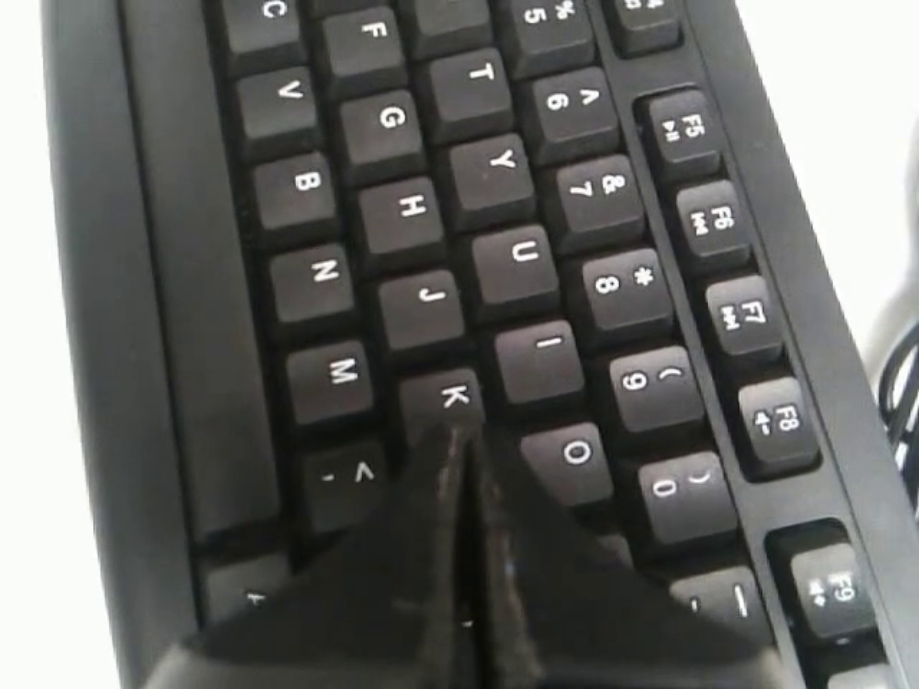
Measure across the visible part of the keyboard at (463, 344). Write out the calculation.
Actual size ≈ 14.9 cm
Edges: (73, 344), (852, 344)
Size in pixels = 852 - 73 = 779 px
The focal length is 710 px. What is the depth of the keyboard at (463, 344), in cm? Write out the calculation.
Distance from the camera = focal length · actual size / size in pixels = 710 · 14.9 / 779 = 13.6 cm
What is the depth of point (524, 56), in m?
0.143
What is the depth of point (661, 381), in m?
0.129
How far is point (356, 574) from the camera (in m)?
0.070
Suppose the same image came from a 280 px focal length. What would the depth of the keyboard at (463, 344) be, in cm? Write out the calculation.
Distance from the camera = focal length · actual size / size in pixels = 280 · 14.9 / 779 = 5.4 cm
